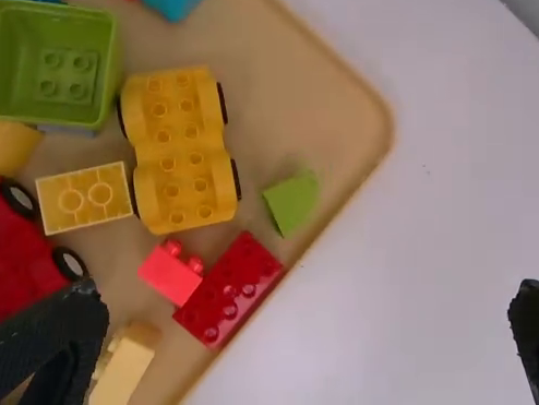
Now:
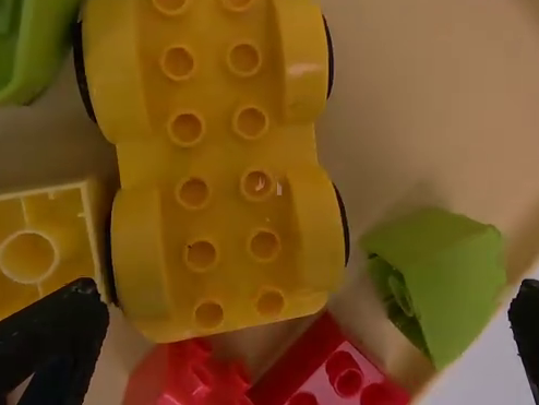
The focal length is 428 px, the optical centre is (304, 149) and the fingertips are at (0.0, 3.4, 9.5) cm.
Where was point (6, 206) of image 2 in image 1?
[90, 173]
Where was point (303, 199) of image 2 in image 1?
[215, 164]
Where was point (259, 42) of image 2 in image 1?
[191, 99]
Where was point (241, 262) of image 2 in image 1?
[190, 194]
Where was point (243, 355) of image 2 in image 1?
[200, 253]
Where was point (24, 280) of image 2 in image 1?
[99, 204]
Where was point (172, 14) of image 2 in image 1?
[155, 91]
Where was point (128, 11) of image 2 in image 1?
[137, 91]
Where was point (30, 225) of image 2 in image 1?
[100, 181]
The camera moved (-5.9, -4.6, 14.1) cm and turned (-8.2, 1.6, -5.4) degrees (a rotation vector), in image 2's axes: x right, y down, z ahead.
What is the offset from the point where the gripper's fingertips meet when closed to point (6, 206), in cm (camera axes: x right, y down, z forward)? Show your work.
In image 1: (90, 173)
Lens distortion: small
With the camera's turn undone = (90, 173) rotated by (8.2, -1.6, 5.4) degrees = (75, 90)
Disparity in y = 90 - 206 = -116 px
Pixels from centre = 90 - 149 = -59 px
Depth = (focal length * move down - pixels from centre * move ahead) / disparity = (428 * (-4.6) - (-59) * 14.1) / (-116) = (-1968.8 - (-831.9)) / (-116) = -1136.9 / (-116) = 9.8 cm
Right of the camera = (x - centre x) * depth / focal length = (6 - 304) * 9.8 / 428 = -6.8 cm
Down from the camera = (y - centre y) * depth / focal length = (206 - 149) * 9.8 / 428 = 1.3 cm
From the fingertips = (right, down, depth) - fingertips = (-6.8, 1.3, 9.8) - (0.0, 3.4, 9.5) = (-6.8, -2.1, 0.3) cm
Between the fingers? no
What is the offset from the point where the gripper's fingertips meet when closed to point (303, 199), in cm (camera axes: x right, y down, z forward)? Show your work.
In image 1: (215, 164)
Lens distortion: small
With the camera's turn undone = (215, 164) rotated by (8.2, -1.6, 5.4) degrees = (204, 93)
Disparity in y = 93 - 199 = -106 px
Pixels from centre = 93 - 149 = -56 px
Depth = (focal length * move down - pixels from centre * move ahead) / disparity = (428 * (-4.6) - (-56) * 14.1) / (-106) = (-1968.8 - (-789.6)) / (-106) = -1179.2 / (-106) = 11.1 cm
Right of the camera = (x - centre x) * depth / focal length = (303 - 304) * 11.1 / 428 = 0.0 cm
Down from the camera = (y - centre y) * depth / focal length = (199 - 149) * 11.1 / 428 = 1.3 cm
From the fingertips = (right, down, depth) - fingertips = (0.0, 1.3, 11.1) - (0.0, 3.4, 9.5) = (0.0, -2.1, 1.6) cm
Between the fingers? no
